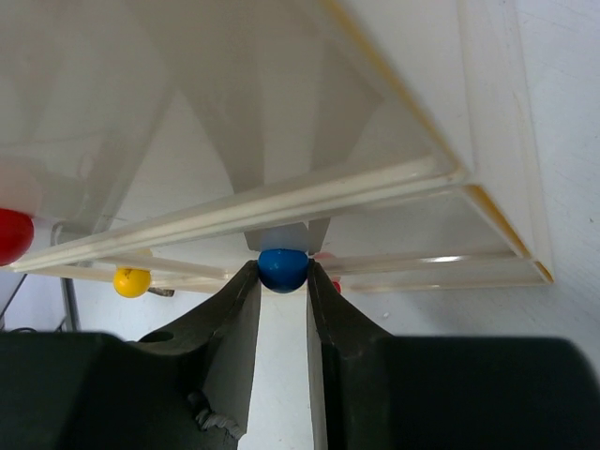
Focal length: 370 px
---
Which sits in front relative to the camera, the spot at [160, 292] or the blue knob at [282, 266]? the blue knob at [282, 266]
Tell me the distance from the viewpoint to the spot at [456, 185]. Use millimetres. 66 mm
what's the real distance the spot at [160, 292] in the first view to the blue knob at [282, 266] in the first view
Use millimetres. 279 mm
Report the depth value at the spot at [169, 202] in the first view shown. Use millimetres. 104 mm
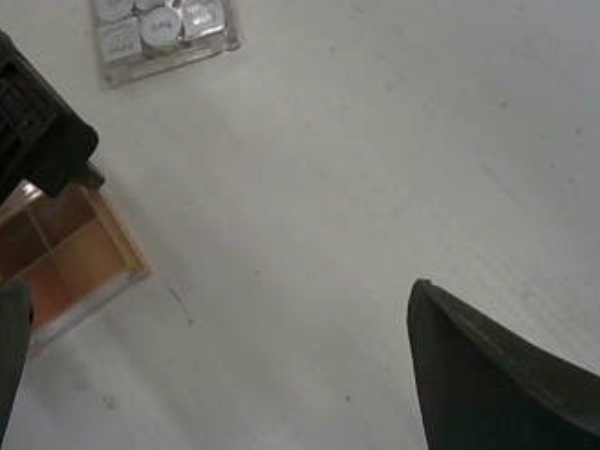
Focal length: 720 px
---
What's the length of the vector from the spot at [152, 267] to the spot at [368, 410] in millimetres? 109 mm
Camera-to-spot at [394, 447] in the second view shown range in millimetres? 274 mm
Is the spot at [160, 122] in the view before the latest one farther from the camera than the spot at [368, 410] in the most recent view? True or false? false
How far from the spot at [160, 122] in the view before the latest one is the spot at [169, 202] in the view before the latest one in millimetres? 41 mm
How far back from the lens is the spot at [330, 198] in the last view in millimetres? 303 mm
